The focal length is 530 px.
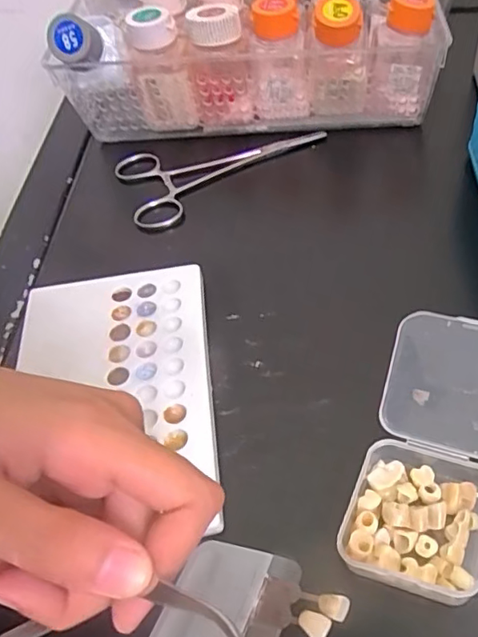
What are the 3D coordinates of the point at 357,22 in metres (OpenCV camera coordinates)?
(0.078, -0.186, 0.344)

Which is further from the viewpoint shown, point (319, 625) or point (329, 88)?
point (329, 88)

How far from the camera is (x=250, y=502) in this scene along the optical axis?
0.227 metres

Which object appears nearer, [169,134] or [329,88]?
[329,88]

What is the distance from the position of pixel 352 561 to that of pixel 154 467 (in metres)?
0.088

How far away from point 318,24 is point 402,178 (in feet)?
0.380

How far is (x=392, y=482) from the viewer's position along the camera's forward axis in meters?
0.216

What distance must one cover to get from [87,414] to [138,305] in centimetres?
14.1

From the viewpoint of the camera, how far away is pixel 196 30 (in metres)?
0.377

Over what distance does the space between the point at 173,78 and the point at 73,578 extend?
326 millimetres

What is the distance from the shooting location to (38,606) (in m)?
0.166

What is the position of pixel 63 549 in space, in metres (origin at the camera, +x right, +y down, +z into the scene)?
(-0.046, 0.064, 0.152)

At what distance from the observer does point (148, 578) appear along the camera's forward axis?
15.7 cm

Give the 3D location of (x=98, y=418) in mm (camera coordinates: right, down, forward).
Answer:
(-40, 30, 166)

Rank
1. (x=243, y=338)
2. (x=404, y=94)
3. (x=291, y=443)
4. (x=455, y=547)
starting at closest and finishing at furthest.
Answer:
(x=455, y=547) → (x=291, y=443) → (x=243, y=338) → (x=404, y=94)

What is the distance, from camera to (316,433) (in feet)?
0.818

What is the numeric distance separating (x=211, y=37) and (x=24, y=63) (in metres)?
0.349

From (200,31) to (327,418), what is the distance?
0.275 meters

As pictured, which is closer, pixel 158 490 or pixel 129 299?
pixel 158 490

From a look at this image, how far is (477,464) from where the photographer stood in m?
0.204

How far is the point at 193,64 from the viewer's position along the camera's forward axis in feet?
1.249

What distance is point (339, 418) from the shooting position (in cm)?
25.1

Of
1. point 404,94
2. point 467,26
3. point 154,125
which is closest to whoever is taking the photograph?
point 404,94
